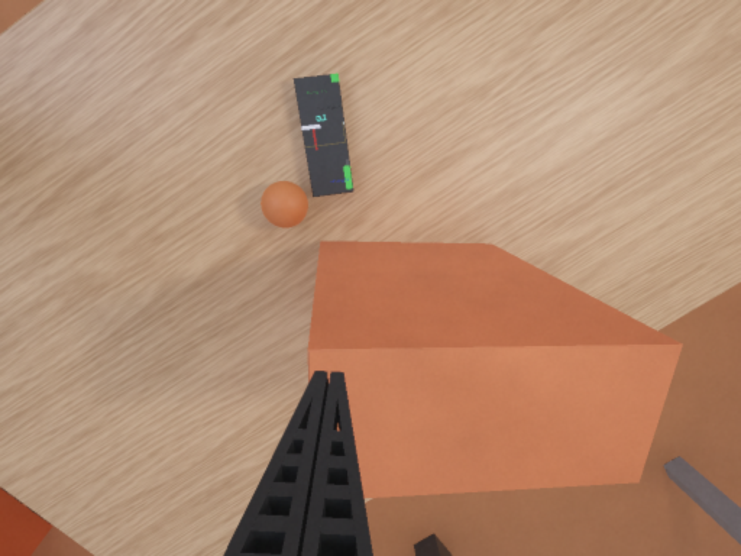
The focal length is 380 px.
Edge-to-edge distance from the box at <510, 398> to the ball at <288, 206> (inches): 0.9
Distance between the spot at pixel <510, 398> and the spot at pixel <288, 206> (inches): 7.9
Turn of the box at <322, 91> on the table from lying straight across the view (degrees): 83
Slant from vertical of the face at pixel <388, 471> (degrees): 90
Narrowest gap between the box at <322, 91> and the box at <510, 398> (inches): 1.5
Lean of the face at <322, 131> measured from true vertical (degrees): 90
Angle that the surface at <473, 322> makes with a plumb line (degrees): 0
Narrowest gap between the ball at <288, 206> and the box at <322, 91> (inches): 0.2
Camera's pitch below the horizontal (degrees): 71
